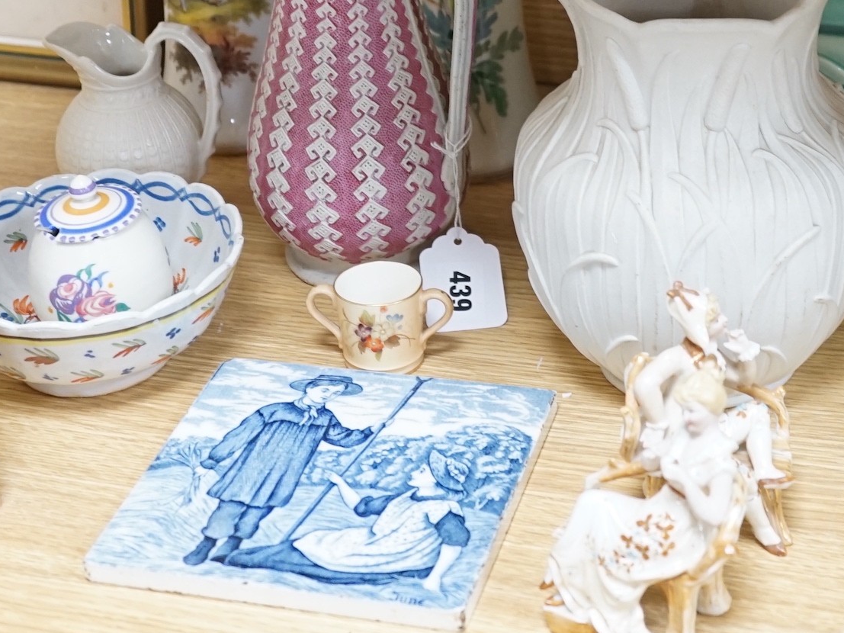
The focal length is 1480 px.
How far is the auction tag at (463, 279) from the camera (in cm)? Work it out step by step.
Opposite edges: (461, 227), (461, 330)
Actual size ≈ 6.1 cm
Size in the image = 330 − 227 = 103 px
Depth = focal length × actual size ÷ size in the image = 1480 × 6.1 ÷ 103 = 87.7 cm
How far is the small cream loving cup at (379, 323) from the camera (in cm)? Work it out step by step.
Opposite edges: (307, 309), (453, 309)
Actual size ≈ 7.9 cm
Size in the image = 453 − 307 = 146 px
Depth = focal length × actual size ÷ size in the image = 1480 × 7.9 ÷ 146 = 80.1 cm
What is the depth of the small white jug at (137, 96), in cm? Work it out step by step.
Opposite edges: (59, 122), (219, 121)
Actual size ≈ 10.0 cm
Size in the image = √((219 − 59)² + (122 − 121)²) = 160 px
Depth = focal length × actual size ÷ size in the image = 1480 × 10.0 ÷ 160 = 92.5 cm
